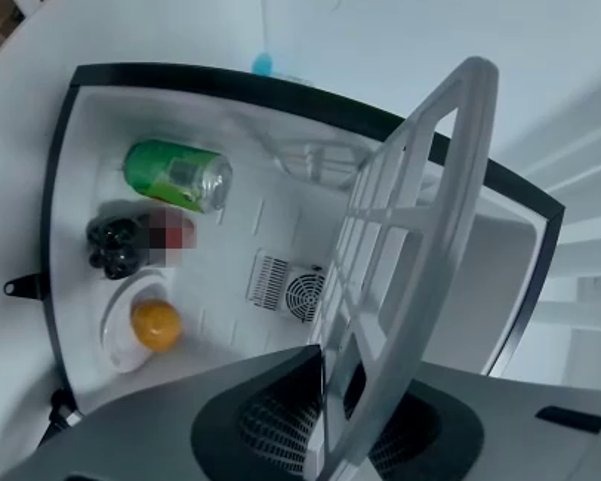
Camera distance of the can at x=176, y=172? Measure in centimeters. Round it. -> 20 cm
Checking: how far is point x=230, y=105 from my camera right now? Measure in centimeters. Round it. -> 12 cm
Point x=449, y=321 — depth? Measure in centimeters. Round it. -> 20 cm
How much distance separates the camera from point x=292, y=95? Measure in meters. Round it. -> 0.11 m
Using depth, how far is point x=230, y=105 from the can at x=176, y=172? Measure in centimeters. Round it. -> 11 cm
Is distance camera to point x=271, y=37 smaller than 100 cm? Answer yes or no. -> yes
